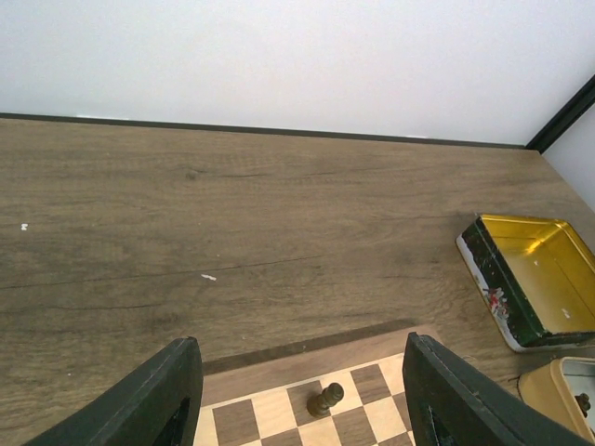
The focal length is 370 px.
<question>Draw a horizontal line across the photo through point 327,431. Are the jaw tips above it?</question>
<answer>yes</answer>
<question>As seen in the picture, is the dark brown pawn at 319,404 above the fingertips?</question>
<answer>no</answer>
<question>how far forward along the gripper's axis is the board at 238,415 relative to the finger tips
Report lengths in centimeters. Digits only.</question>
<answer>11.9</answer>
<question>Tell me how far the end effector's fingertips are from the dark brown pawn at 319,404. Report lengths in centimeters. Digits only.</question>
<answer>21.5</answer>
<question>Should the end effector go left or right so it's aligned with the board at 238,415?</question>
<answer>left</answer>
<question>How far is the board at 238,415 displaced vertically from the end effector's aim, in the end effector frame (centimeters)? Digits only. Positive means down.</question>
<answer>17.8</answer>
